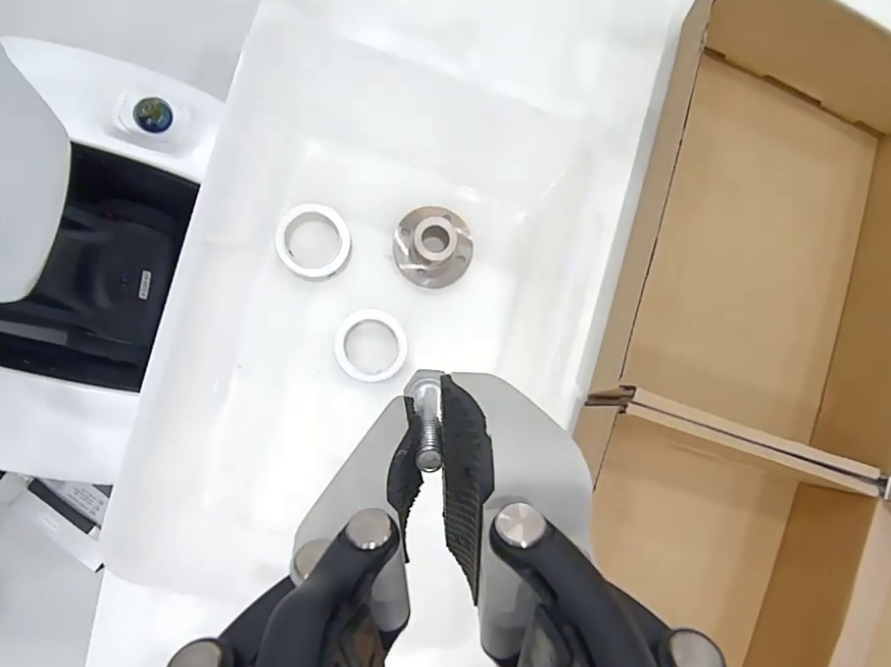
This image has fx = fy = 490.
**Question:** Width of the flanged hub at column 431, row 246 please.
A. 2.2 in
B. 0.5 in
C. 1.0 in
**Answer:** A

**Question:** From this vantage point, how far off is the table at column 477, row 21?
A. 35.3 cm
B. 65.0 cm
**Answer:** A

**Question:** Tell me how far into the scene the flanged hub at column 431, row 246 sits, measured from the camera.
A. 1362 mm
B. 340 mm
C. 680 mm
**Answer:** B

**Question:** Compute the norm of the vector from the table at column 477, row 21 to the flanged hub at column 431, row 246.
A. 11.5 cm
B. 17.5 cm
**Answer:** B

